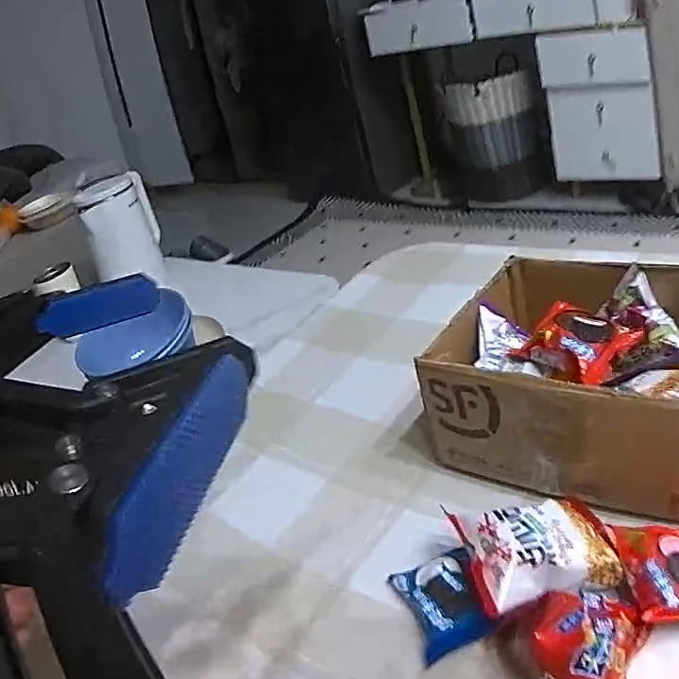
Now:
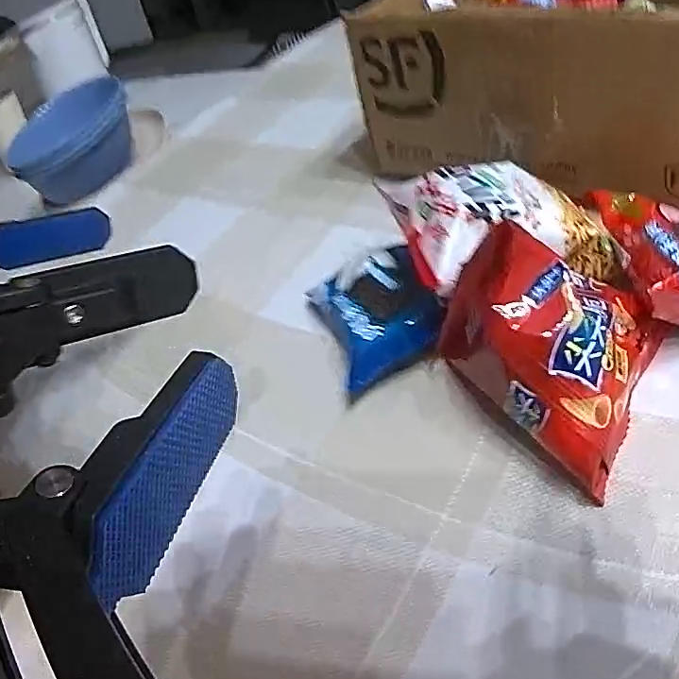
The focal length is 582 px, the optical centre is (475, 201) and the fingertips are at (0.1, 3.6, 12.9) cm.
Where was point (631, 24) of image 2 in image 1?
[648, 407]
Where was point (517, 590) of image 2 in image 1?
out of view
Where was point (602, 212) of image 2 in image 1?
[617, 544]
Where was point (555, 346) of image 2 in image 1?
[575, 657]
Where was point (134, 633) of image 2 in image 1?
out of view
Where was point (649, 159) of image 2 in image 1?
[658, 490]
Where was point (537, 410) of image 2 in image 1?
out of view
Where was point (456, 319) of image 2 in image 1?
[507, 626]
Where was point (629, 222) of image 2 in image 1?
[636, 554]
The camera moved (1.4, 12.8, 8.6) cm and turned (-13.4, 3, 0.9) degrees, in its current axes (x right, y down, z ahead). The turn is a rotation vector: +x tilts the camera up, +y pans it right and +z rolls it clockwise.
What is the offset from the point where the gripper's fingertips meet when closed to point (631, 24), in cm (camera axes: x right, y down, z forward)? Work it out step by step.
Same point in image 1: (648, 407)
Lens distortion: too large to triangulate
Estimated depth ≈ 25.9 cm
Right of the camera ≈ 7.4 cm
Down from the camera ≈ -8.4 cm
Offset = (right, down, depth) - fingertips = (7.4, -8.4, 25.9) - (0.1, 3.6, 12.9) = (7.3, -12.0, 13.0) cm
If I closed now, would that point be between the fingertips? no
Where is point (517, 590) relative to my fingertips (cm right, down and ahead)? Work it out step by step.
Same point in image 1: out of view, so can't triangulate
Estimated depth ≈ 17.0 cm
Right of the camera ≈ 1.5 cm
Down from the camera ≈ 13.6 cm
Offset = (right, down, depth) - fingertips = (1.5, 13.6, 17.0) - (0.1, 3.6, 12.9) = (1.4, 10.0, 4.1) cm
If I closed now, would that point be between the fingertips? no
